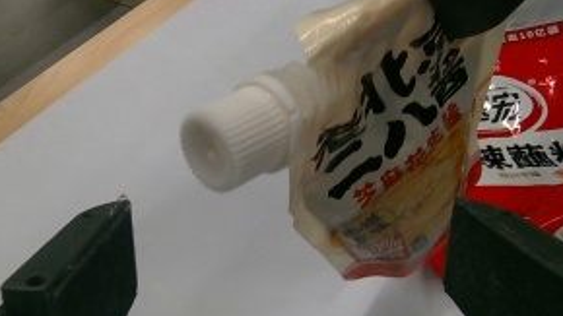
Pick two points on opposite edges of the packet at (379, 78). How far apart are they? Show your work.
Real size ≈ 6.5 cm
Opposite edges: (292, 209), (429, 4)
Size in the image = √((429 − 292)² + (209 − 4)²) = 247 px
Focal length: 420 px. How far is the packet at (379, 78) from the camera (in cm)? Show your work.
Depth = focal length × real size / size in the image = 420 × 6.5 / 247 = 11.1 cm
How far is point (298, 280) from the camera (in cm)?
26.7
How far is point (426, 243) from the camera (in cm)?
18.1
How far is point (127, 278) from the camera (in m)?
0.093
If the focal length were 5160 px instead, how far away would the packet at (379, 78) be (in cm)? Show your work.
Depth = focal length × real size / size in the image = 5160 × 6.5 / 247 = 135.8 cm
